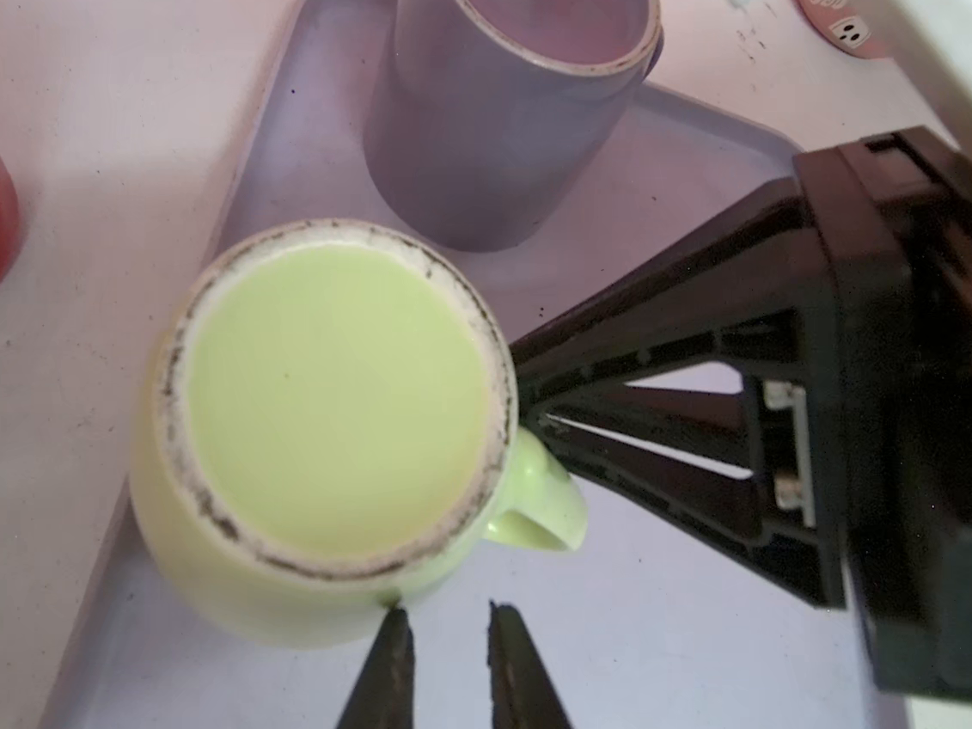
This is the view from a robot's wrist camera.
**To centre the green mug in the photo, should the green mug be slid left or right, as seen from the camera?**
Right.

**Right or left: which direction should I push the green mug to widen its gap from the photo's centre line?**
Left.

